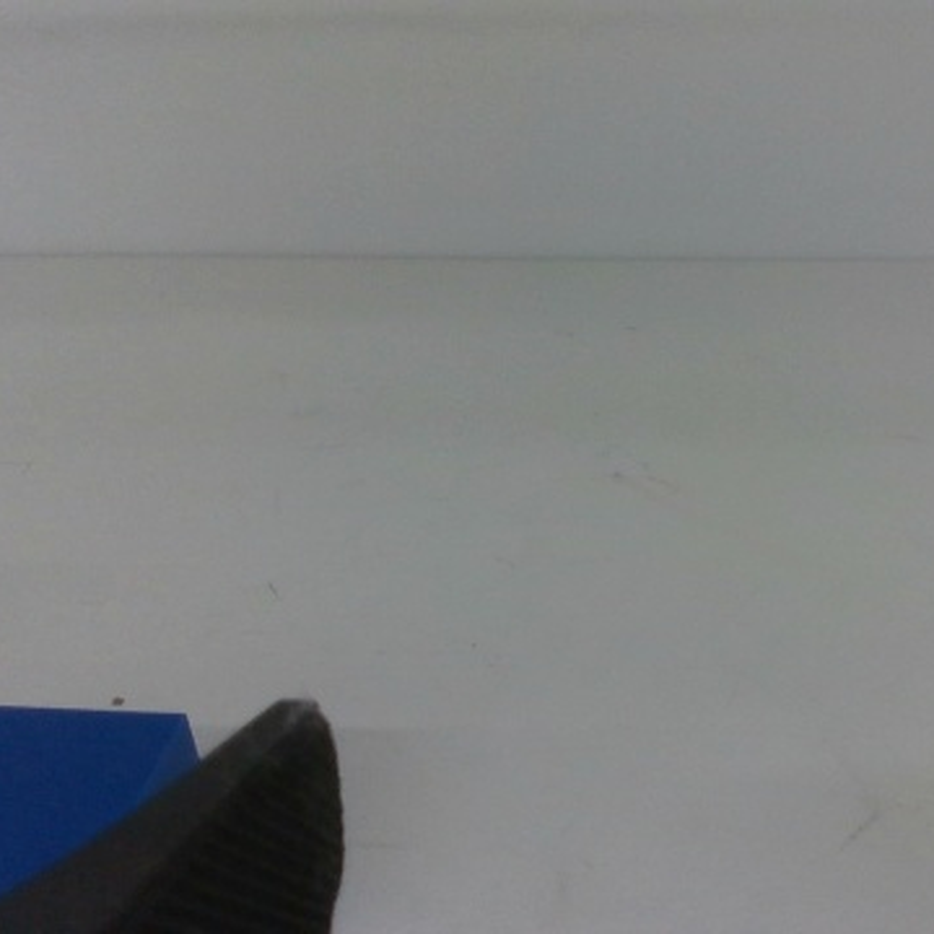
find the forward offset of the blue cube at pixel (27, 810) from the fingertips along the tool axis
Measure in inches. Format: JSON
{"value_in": 4}
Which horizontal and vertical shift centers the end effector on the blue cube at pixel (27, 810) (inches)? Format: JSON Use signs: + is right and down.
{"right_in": -5, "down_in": 3}
